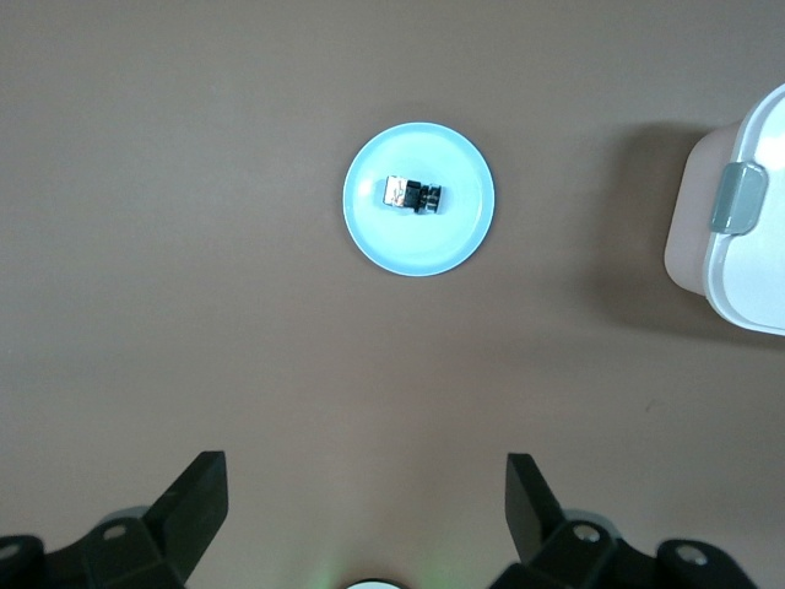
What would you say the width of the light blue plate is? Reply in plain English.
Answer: Somewhere near 185 millimetres.
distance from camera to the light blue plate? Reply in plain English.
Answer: 607 millimetres from the camera.
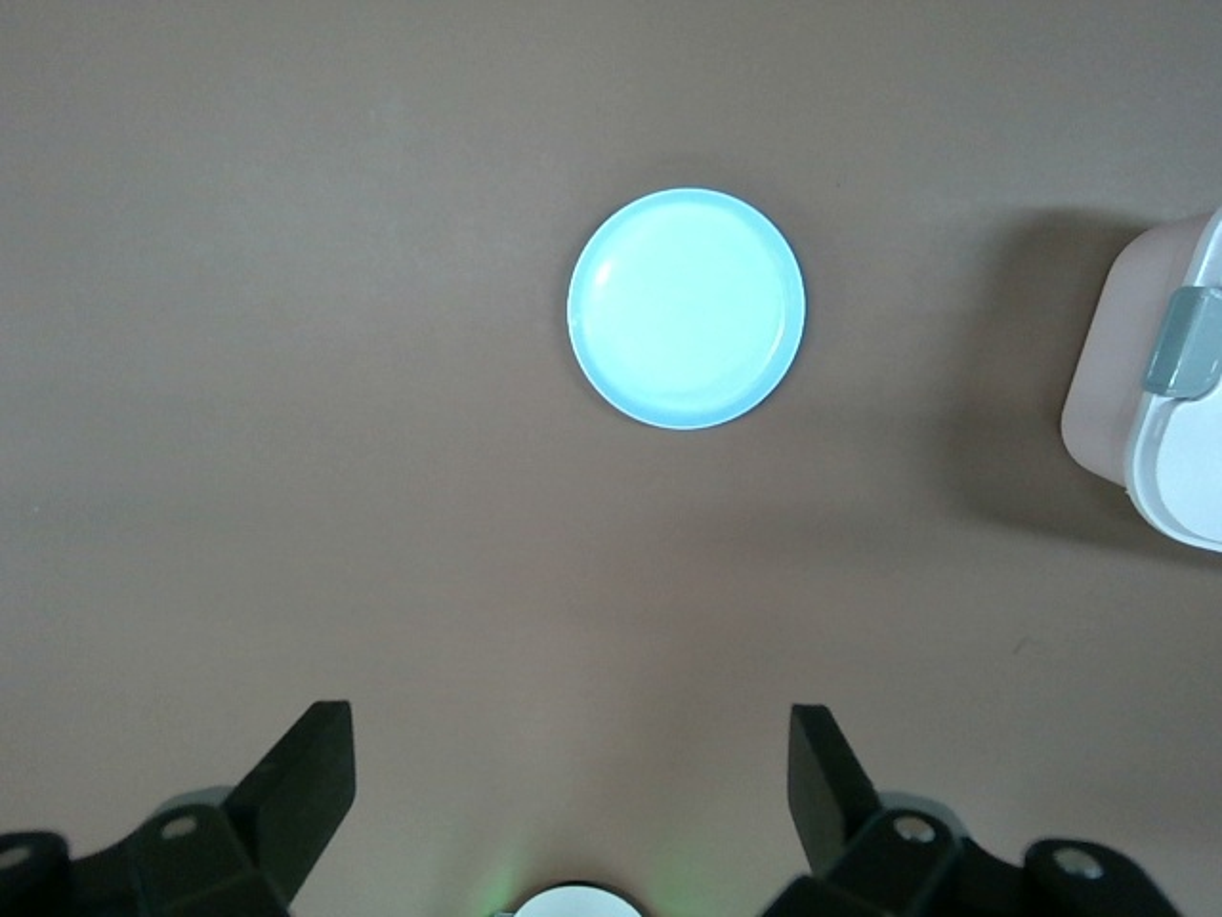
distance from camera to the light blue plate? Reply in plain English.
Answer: 591 millimetres from the camera.
